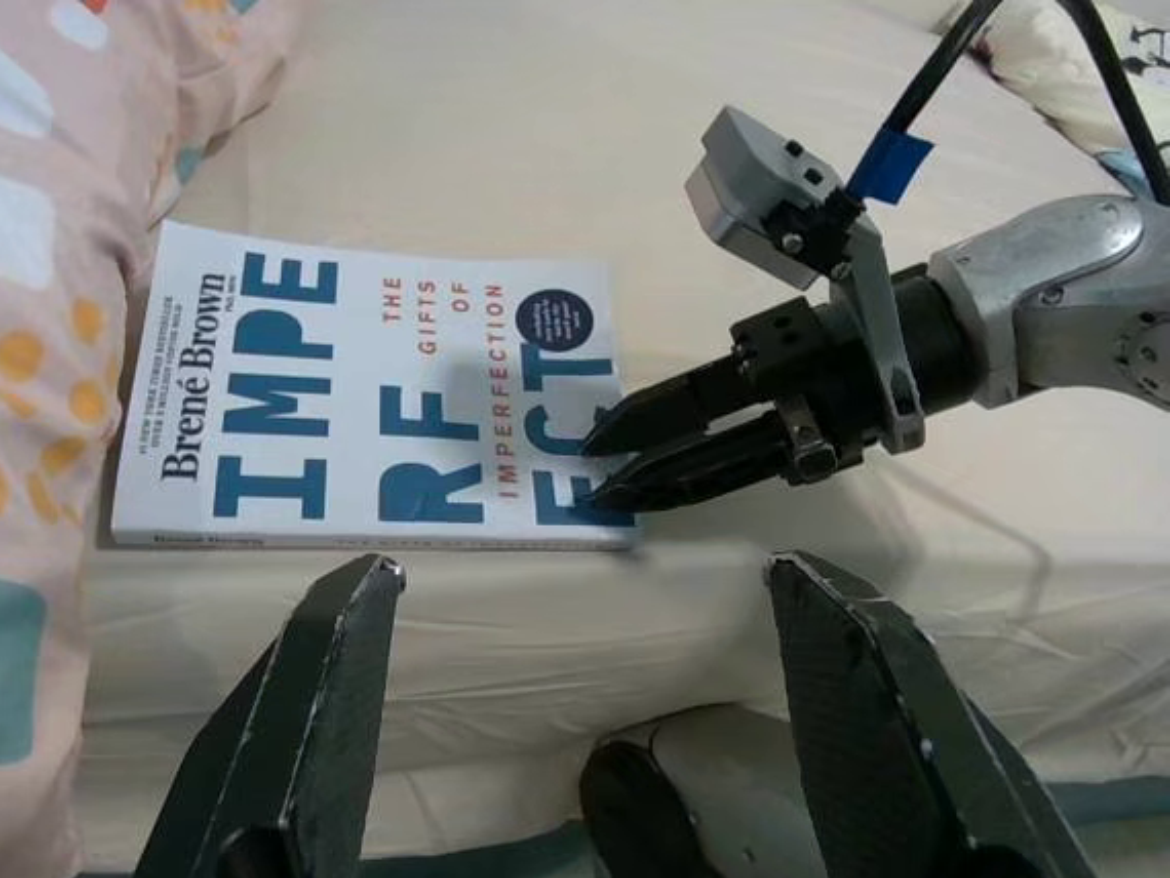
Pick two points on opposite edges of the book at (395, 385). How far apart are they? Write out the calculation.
Actual size ≈ 18.9 cm
Edge pixels: (133, 383), (619, 387)
Size in pixels = √((619 − 133)² + (387 − 383)²) = 486 px
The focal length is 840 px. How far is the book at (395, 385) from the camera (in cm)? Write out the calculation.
Distance from the camera = focal length × actual size ÷ size in pixels = 840 × 18.9 ÷ 486 = 32.7 cm
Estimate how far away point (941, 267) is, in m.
0.281
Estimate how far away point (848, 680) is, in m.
0.085
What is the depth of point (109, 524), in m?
0.290
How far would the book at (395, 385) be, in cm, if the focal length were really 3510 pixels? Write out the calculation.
Distance from the camera = focal length × actual size ÷ size in pixels = 3510 × 18.9 ÷ 486 = 136.5 cm
